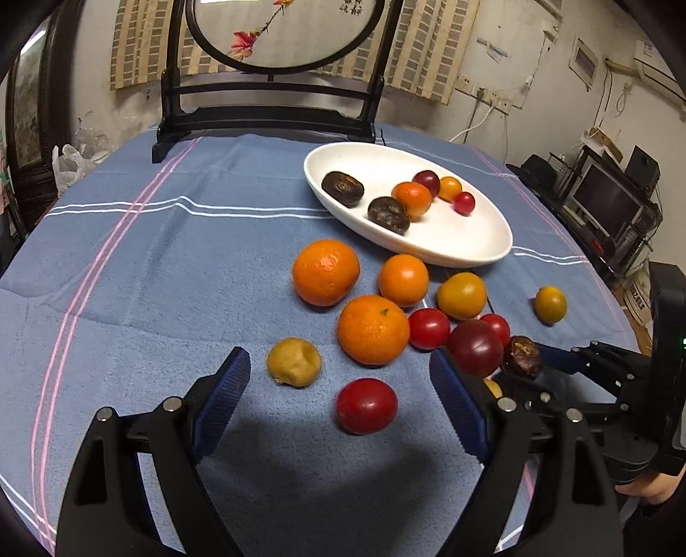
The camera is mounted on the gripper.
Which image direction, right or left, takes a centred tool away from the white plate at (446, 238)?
left
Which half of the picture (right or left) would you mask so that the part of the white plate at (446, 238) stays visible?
left
